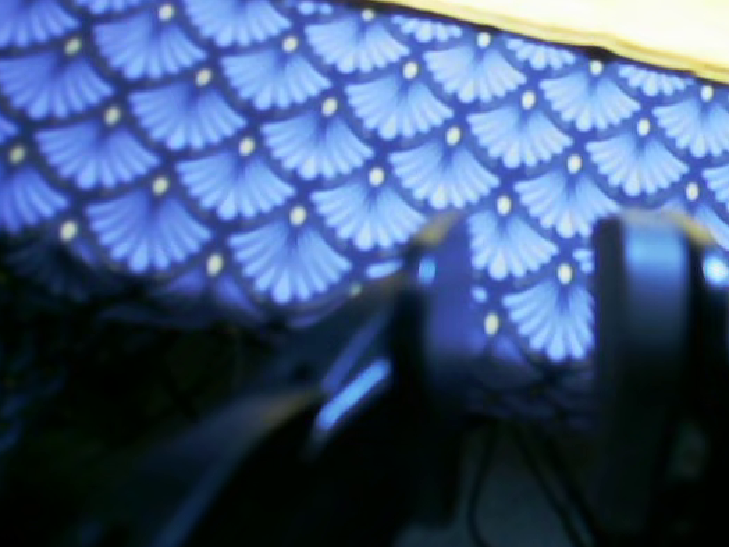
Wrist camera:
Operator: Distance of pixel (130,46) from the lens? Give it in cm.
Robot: Its depth is about 26 cm.
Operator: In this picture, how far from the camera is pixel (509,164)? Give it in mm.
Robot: That's 240 mm.
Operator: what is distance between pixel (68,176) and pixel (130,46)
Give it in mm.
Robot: It comes to 48 mm.
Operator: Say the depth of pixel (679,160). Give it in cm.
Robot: Around 24 cm.
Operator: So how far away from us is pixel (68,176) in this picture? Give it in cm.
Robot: That's 24 cm.
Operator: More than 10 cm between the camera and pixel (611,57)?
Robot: yes
